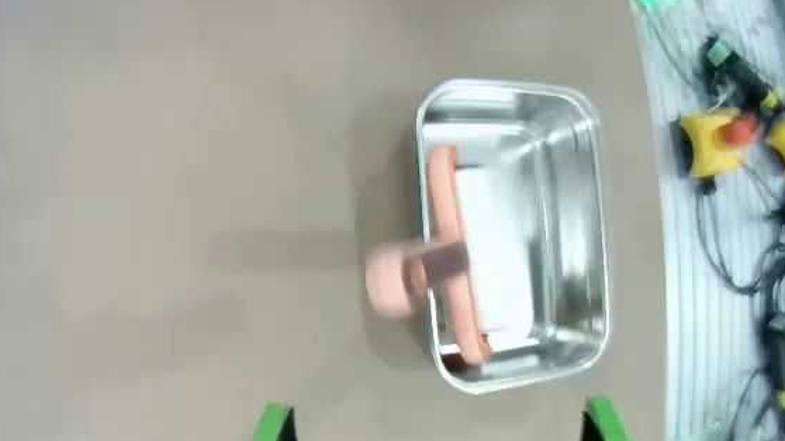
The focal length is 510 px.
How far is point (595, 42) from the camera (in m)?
0.39
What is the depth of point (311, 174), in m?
0.32
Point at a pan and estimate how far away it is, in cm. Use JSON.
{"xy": [547, 237], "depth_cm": 37.5}
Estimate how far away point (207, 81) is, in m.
0.29
